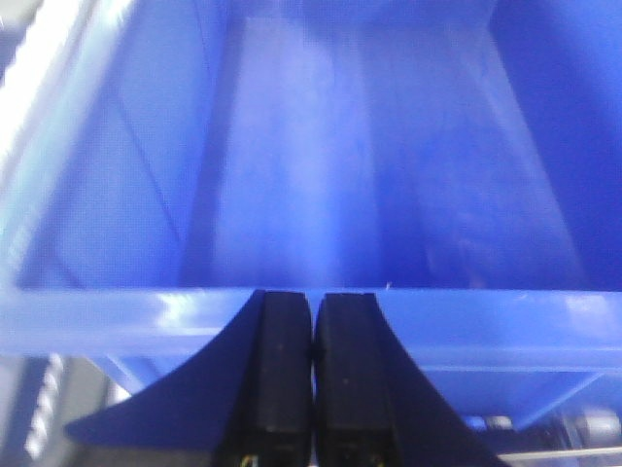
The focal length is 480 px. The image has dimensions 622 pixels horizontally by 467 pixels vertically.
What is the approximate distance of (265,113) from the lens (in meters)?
0.475

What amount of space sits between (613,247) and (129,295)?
1.060 feet

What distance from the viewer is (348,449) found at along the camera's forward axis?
7.5cm

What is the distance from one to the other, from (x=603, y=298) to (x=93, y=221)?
0.216 m

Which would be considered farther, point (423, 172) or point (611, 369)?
point (423, 172)

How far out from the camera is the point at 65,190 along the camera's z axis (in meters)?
0.207

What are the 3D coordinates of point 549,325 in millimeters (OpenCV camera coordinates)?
(84, 39, 161)

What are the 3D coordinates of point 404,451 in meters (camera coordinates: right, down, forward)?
(0.014, 0.033, 0.065)

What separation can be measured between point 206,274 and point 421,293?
226mm

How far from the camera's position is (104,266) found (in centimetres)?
24.2

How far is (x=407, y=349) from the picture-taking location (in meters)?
0.158

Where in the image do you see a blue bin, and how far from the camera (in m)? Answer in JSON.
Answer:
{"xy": [369, 195], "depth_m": 0.413}

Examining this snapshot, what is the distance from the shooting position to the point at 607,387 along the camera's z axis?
0.237 m

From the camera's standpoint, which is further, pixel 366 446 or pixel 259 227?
pixel 259 227

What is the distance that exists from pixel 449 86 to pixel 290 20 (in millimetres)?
202

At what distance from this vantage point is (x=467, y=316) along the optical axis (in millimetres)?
163

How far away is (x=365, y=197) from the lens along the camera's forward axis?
0.411 metres

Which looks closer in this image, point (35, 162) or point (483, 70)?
point (35, 162)
